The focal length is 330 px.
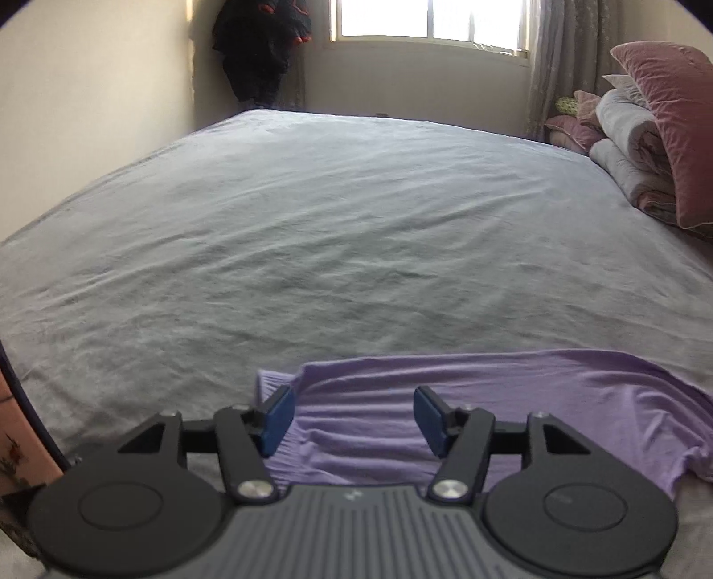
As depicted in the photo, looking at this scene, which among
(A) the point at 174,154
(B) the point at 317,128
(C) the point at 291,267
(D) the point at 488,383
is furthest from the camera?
(B) the point at 317,128

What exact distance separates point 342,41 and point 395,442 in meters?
2.589

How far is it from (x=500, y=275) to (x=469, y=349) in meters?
0.127

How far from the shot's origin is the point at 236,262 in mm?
349

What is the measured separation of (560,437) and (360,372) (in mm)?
173

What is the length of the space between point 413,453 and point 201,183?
627mm

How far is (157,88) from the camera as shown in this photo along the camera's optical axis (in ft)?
4.393

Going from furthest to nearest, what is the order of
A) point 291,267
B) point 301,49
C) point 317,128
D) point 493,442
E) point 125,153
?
point 301,49 → point 125,153 → point 317,128 → point 291,267 → point 493,442

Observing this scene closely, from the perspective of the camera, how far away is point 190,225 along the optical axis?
1.401 feet

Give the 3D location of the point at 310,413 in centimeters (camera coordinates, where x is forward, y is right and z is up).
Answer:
(21.2, -2.8, -6.6)

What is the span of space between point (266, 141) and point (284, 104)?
162.0 centimetres

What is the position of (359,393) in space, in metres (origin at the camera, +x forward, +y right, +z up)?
(0.224, 0.005, -0.054)

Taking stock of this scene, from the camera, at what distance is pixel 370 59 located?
1.846 m

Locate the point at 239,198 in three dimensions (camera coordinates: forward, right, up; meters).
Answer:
(0.497, -0.185, 0.187)

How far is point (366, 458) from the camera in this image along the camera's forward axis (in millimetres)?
187

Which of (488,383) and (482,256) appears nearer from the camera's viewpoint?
(488,383)

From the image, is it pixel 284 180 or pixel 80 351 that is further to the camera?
pixel 284 180

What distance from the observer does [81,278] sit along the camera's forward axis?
0.335m

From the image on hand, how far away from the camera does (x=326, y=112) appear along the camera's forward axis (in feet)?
7.151

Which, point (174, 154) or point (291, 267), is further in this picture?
point (174, 154)

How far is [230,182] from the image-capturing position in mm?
569

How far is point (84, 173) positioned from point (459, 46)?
7.784 feet

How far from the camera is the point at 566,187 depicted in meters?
0.635
